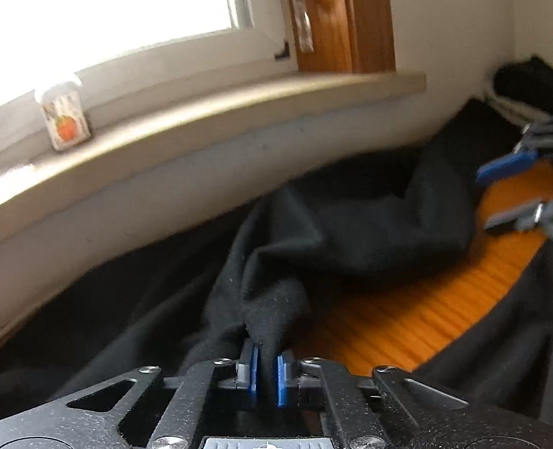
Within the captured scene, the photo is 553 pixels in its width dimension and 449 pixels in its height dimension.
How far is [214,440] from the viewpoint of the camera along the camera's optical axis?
5.8cm

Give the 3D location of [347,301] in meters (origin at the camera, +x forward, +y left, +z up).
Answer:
(0.224, -0.049, -0.052)

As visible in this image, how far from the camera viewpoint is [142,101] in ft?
1.13

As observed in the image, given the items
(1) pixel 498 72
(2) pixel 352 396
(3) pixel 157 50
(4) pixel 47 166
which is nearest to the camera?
(2) pixel 352 396

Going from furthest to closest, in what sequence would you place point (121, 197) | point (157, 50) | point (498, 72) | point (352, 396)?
point (498, 72) > point (157, 50) > point (121, 197) > point (352, 396)

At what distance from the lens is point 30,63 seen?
27.0 centimetres

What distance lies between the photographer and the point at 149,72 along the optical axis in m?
0.34

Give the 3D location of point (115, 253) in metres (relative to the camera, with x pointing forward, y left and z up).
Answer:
(0.290, 0.149, -0.024)

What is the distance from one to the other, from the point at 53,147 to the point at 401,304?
346 mm

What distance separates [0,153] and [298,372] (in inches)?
14.05

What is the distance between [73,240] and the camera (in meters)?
0.26

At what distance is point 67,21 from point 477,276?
0.48 meters

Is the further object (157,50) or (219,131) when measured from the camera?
(157,50)

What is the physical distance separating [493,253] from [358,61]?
0.26 m

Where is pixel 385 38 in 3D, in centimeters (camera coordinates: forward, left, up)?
(37.3, -13.9, 24.2)

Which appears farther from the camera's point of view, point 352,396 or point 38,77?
point 38,77

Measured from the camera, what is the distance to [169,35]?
0.35 m

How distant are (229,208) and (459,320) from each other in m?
0.24

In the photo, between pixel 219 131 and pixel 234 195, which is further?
pixel 234 195

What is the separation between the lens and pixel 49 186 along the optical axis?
0.20m

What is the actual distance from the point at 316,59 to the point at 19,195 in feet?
1.24

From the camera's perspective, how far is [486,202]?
32.6 cm

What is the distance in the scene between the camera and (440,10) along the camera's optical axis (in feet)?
1.43
